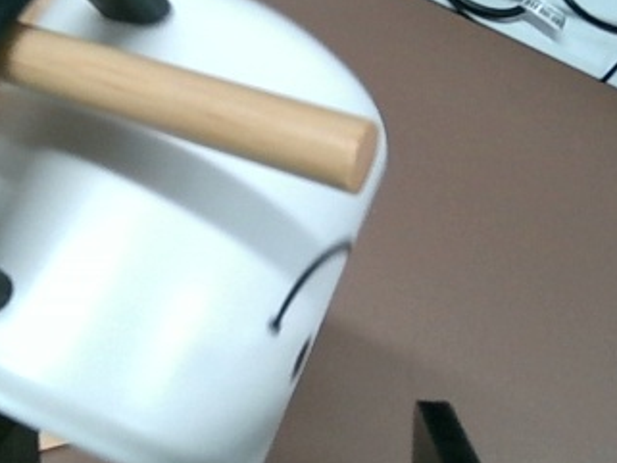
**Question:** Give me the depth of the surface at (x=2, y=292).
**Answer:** 0.118 metres

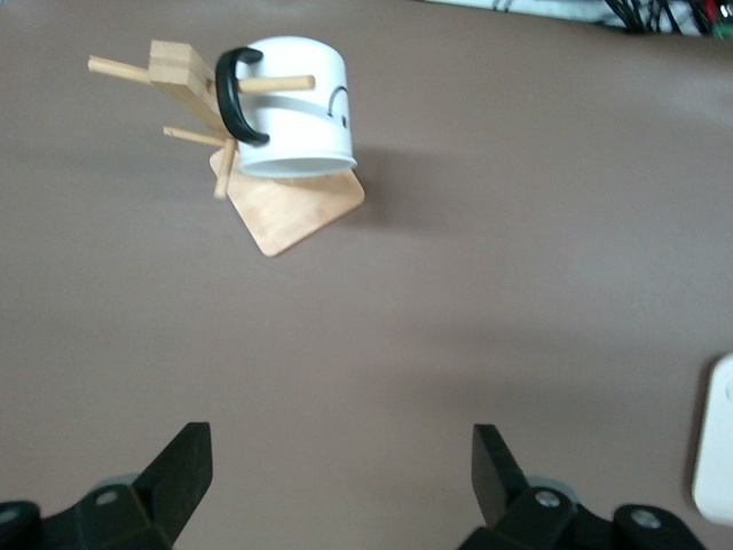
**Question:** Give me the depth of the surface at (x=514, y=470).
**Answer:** 0.118 metres

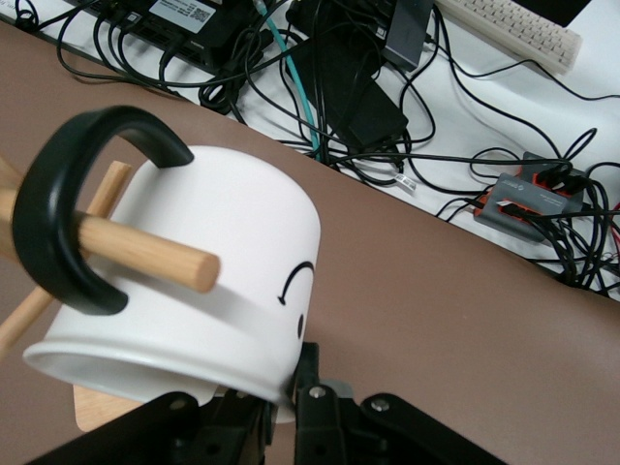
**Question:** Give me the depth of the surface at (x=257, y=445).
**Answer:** 0.114 metres

